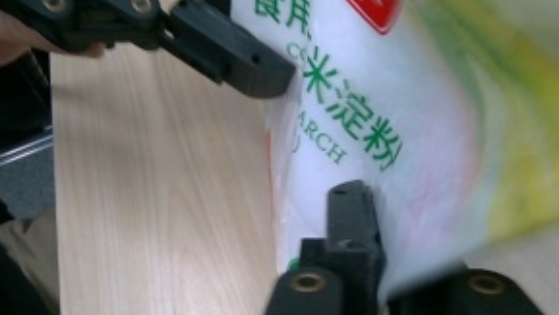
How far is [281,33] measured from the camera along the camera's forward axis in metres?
0.13

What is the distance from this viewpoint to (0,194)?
119.2cm

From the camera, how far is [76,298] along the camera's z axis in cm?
22.1

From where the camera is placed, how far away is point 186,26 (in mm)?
133

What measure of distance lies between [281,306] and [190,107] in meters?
0.23

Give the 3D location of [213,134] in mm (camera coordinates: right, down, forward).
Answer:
(-39, -14, 264)

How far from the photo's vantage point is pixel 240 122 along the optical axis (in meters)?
0.26

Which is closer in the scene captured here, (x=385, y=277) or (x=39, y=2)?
(x=385, y=277)

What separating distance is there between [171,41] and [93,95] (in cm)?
19.8

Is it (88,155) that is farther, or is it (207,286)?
(88,155)

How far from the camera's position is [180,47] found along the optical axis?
14.1cm

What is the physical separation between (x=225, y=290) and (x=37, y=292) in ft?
0.61

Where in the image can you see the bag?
(376,116)

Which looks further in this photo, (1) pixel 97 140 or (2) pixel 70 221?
(1) pixel 97 140

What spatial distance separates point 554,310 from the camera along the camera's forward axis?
15.8cm

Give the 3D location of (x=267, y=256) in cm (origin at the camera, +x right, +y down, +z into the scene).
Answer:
(-0.5, 4.9, 20.8)

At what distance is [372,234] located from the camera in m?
0.08

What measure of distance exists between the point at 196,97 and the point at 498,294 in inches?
9.77
